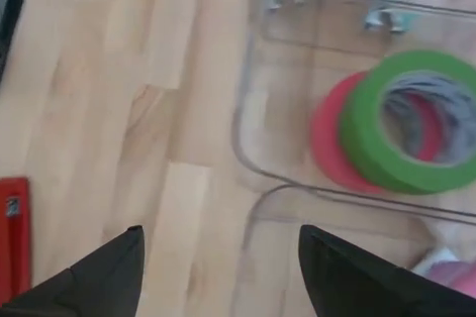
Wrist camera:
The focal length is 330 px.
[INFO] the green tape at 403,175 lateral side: Right
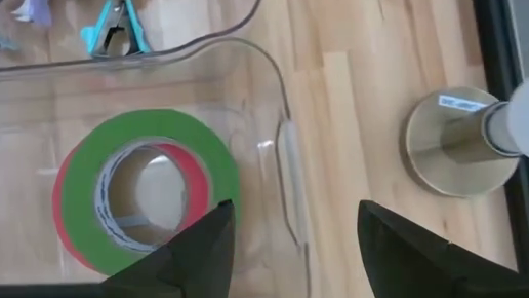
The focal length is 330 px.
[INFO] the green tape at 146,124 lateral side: Left
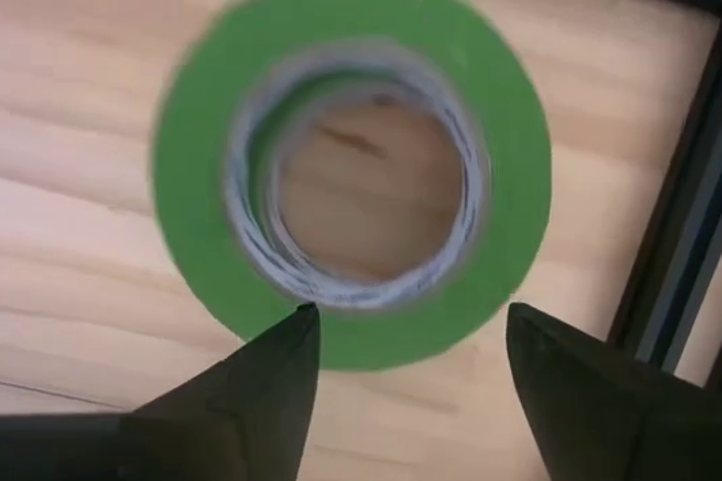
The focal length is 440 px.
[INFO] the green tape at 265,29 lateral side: Left
